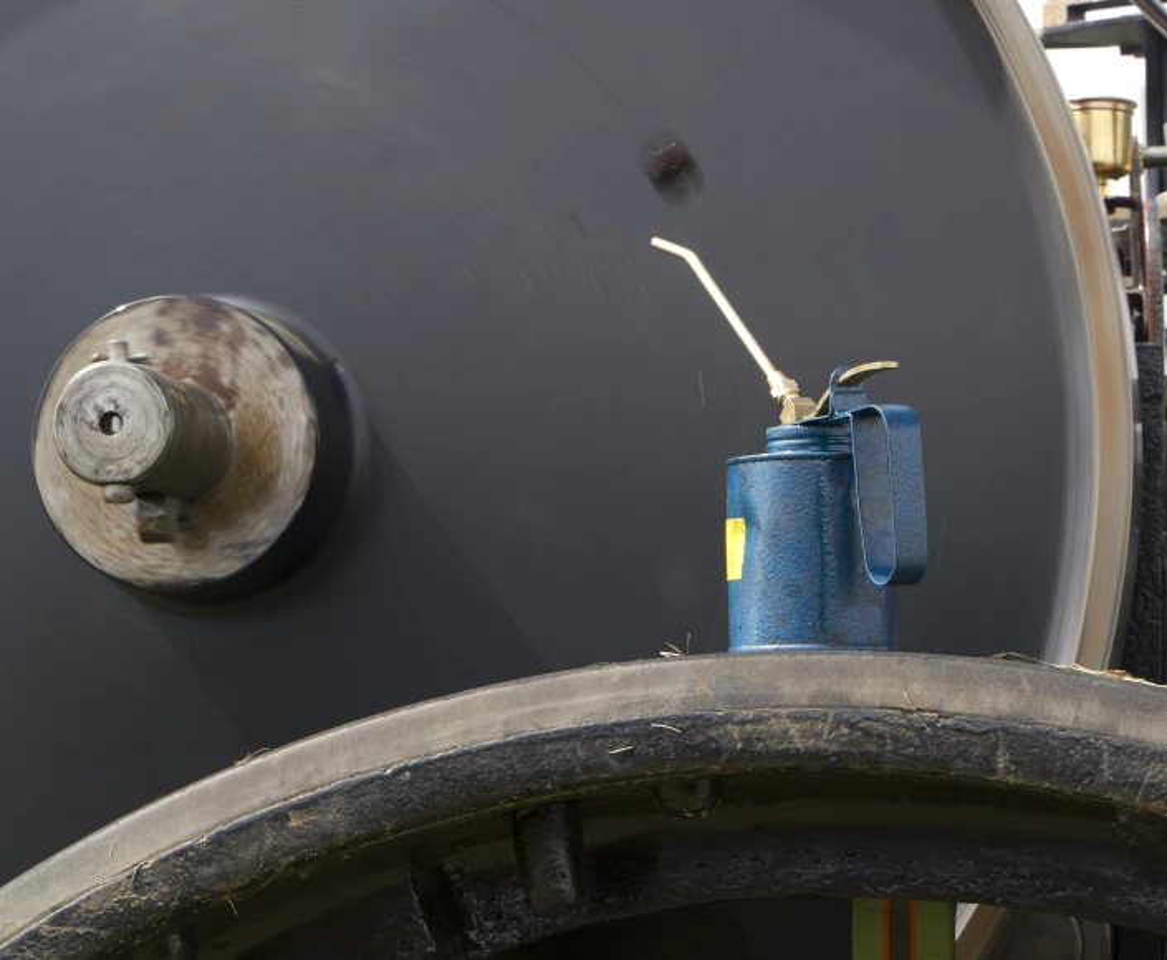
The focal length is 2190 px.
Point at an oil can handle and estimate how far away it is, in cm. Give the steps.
Position in the image: (889, 492)
Opposite edges: (881, 406), (899, 581)
Size in the image = sqrt((899 - 881)^2 + (581 - 406)^2) = 176 px
Actual size ≈ 8.4 cm
Distance from the camera = focal length * actual size / size in the image = 2190 * 8.4 / 176 = 104.5 cm
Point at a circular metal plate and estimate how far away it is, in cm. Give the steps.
Position in the image: (249, 469)
Opposite edges: (136, 585), (245, 313)
Size in the image = sqrt((245 - 136)^2 + (585 - 313)^2) = 293 px
Actual size ≈ 16.0 cm
Distance from the camera = focal length * actual size / size in the image = 2190 * 16.0 / 293 = 119.6 cm
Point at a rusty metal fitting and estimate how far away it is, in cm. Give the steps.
Position in the image: (189, 442)
Opposite edges: (33, 462), (348, 426)
Size in the image = sqrt((348 - 33)^2 + (462 - 426)^2) = 317 px
Actual size ≈ 17.3 cm
Distance from the camera = focal length * actual size / size in the image = 2190 * 17.3 / 317 = 119.5 cm
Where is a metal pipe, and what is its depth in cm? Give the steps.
Position in the image: (732, 316)
Opposite edges: (659, 237), (788, 393)
Size in the image = sqrt((788 - 659)^2 + (393 - 237)^2) = 202 px
Actual size ≈ 10.5 cm
Distance from the camera = focal length * actual size / size in the image = 2190 * 10.5 / 202 = 113.8 cm
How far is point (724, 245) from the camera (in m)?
1.20
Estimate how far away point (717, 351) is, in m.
1.20
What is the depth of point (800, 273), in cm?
119.7
